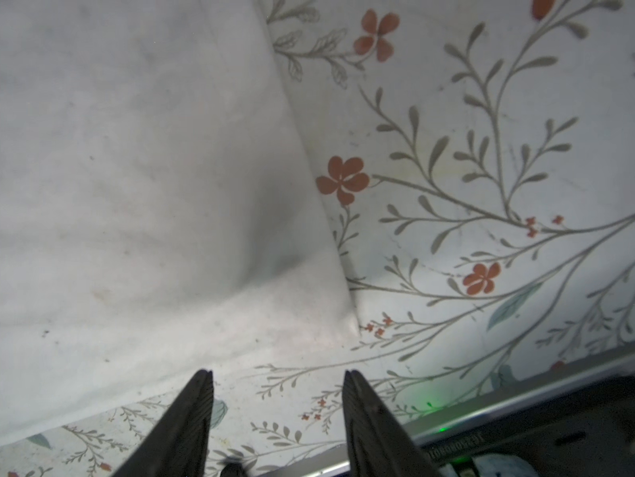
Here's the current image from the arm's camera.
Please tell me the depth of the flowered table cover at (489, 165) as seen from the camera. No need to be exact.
11 centimetres
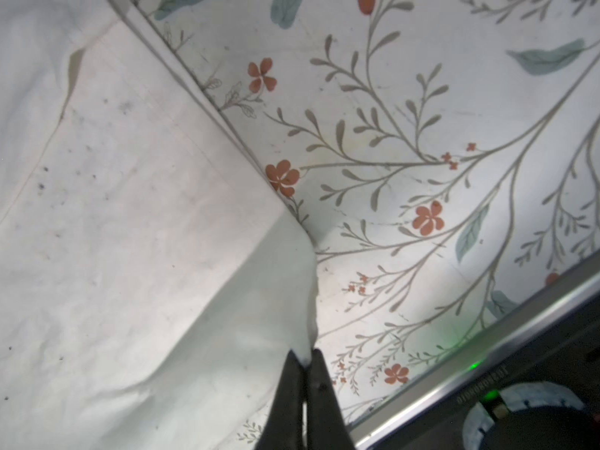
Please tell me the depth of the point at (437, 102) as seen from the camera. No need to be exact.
11 centimetres
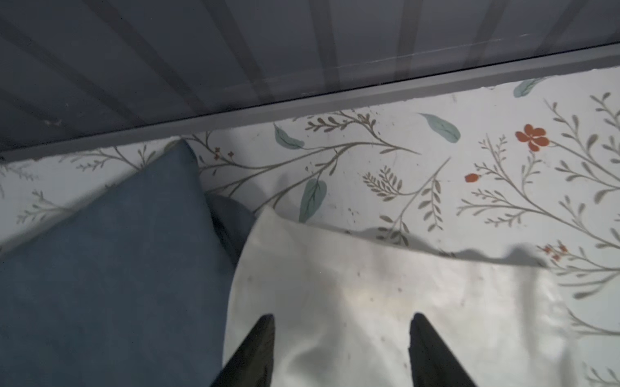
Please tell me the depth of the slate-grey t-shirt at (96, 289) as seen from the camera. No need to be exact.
16 centimetres
